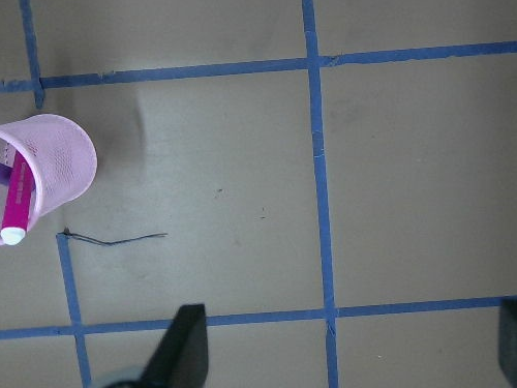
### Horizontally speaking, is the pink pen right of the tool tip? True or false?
false

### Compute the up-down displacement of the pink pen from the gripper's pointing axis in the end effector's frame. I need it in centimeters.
0.3 cm up

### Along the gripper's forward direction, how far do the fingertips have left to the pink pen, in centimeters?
20.7 cm

